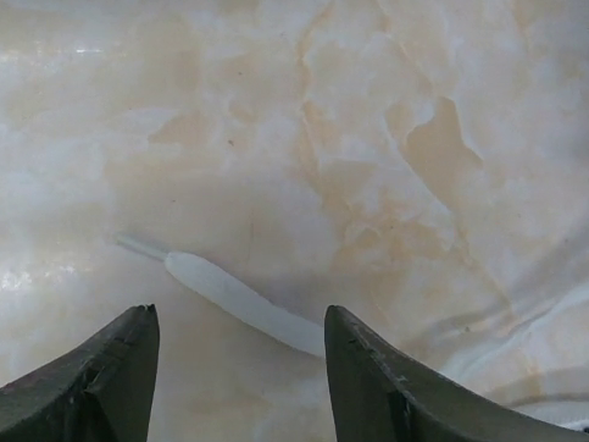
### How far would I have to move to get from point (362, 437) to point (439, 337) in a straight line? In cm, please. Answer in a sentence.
In the real scene, point (362, 437) and point (439, 337) are separated by 10.9 cm, point to point.

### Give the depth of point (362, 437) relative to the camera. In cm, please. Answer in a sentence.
Point (362, 437) appears at a camera distance of 10.5 cm.

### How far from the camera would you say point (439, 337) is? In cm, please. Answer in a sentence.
The estimated depth of point (439, 337) from the camera is 20.5 cm.

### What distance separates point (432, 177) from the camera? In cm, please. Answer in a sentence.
By my estimate, point (432, 177) is 20.8 cm from the camera.

